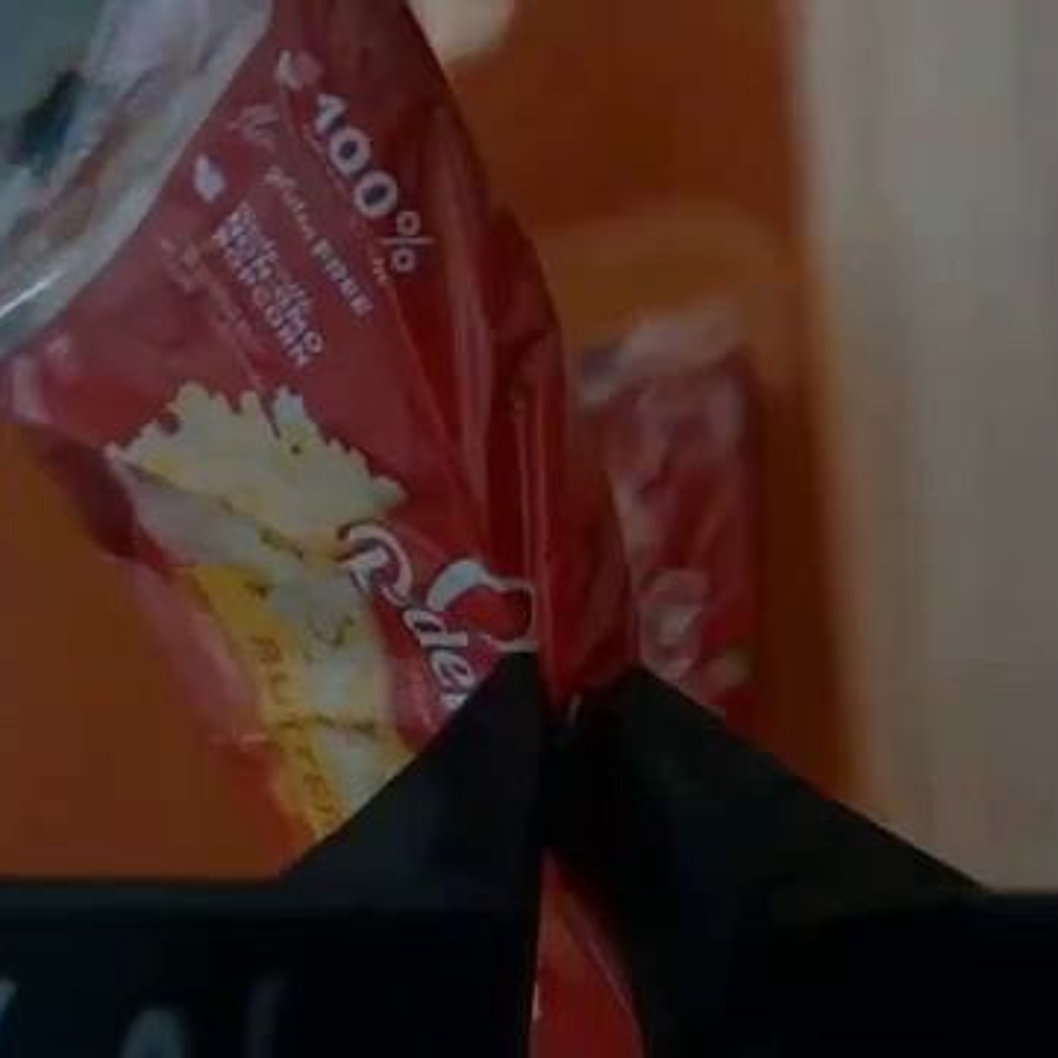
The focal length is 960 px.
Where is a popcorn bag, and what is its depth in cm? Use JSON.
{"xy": [239, 298], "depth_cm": 11.3}
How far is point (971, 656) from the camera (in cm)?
22.2
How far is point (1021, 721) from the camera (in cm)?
21.5
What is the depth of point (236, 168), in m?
0.110
